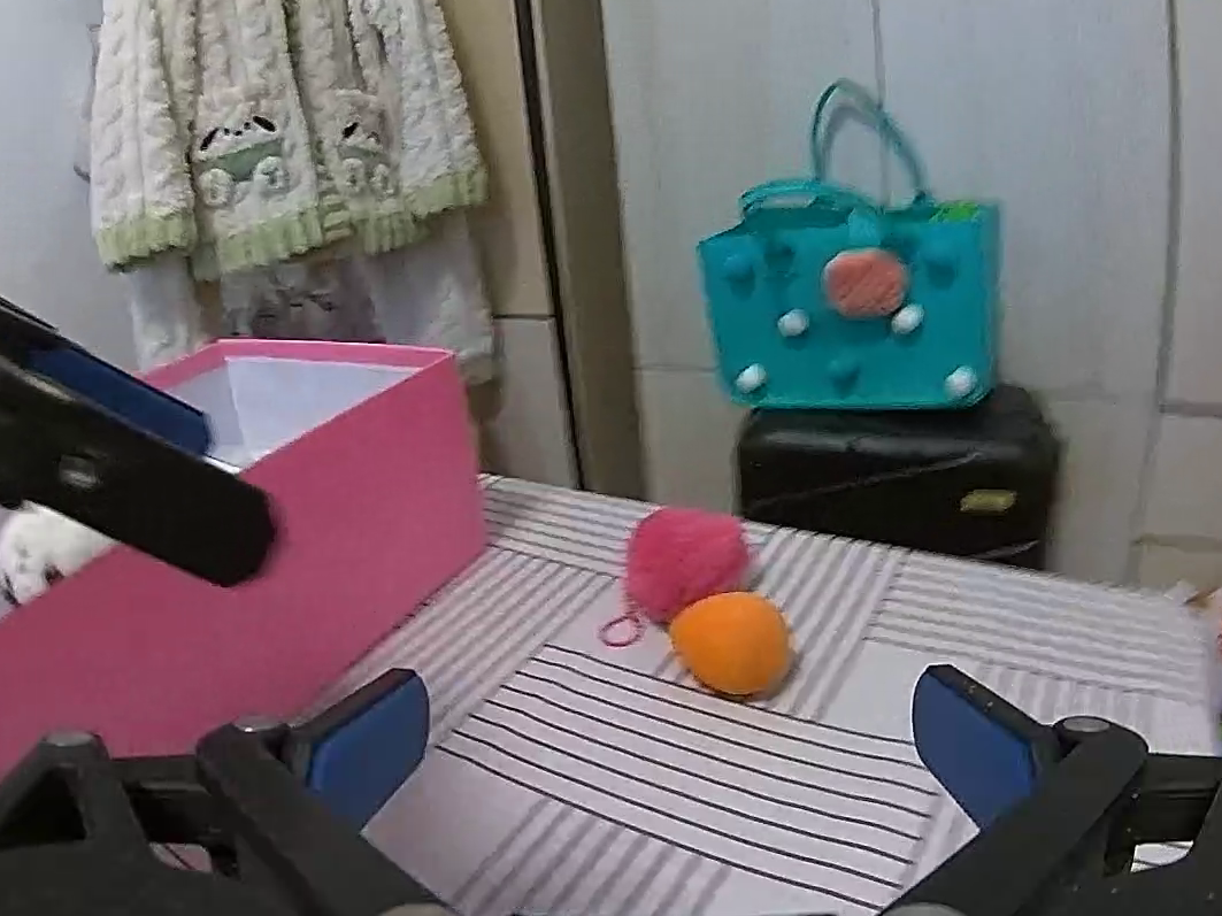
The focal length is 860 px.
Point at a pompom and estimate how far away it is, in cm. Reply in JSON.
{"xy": [688, 559], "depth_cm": 37.4}
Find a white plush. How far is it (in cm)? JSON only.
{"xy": [44, 562], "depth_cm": 34.1}
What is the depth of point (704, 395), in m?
1.185
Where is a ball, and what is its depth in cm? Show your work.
Location: (730, 643)
Edges: (682, 665), (790, 629)
Span in the image = √((790 - 682)² + (665 - 629)²) = 114 px
Physical span ≈ 4.5 cm
Distance = focal length × physical span / span in the image = 860 × 4.5 / 114 = 33.9 cm
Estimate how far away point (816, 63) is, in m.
0.934
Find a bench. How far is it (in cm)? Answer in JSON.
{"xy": [682, 798], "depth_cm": 29.0}
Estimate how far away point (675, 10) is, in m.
0.965
